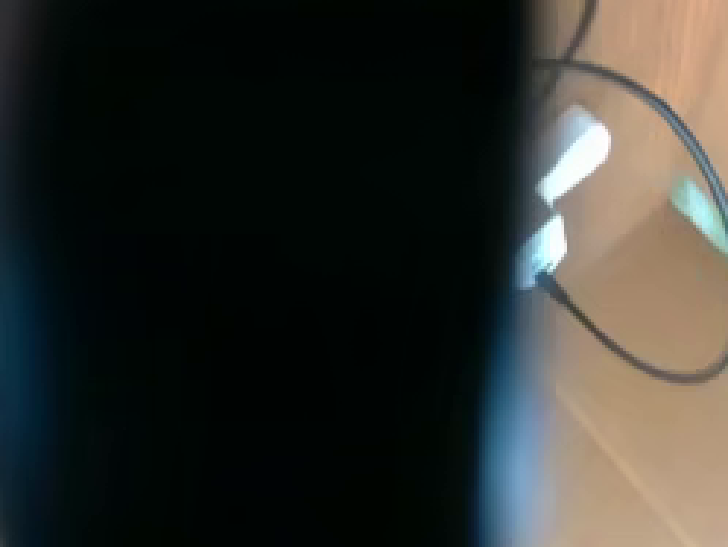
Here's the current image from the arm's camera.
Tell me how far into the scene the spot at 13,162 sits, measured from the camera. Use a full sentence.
In camera coordinates, the spot at 13,162 has a depth of 27.1 centimeters.
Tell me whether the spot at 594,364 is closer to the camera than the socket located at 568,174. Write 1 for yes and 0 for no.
0
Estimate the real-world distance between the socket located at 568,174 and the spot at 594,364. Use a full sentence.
The direct distance between the socket located at 568,174 and the spot at 594,364 works out to 44.0 centimeters.
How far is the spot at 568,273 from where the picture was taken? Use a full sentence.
Looking through the camera, the spot at 568,273 is about 96.7 centimeters away.
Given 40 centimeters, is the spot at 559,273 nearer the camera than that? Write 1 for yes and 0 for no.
0
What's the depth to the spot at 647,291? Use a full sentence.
The spot at 647,291 is at a depth of 98.3 centimeters.
